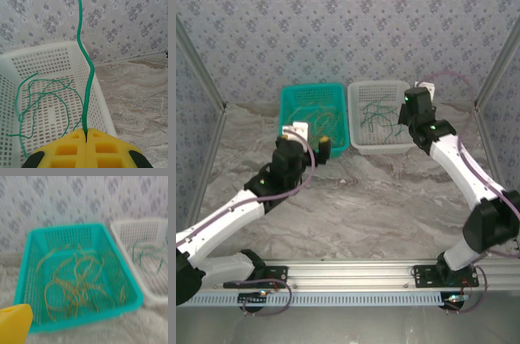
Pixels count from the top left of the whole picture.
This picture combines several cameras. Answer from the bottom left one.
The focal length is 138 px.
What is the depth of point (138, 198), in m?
0.492
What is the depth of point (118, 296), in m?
0.373
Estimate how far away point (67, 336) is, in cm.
32.3
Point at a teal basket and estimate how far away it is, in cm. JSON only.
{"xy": [68, 228], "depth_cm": 49.1}
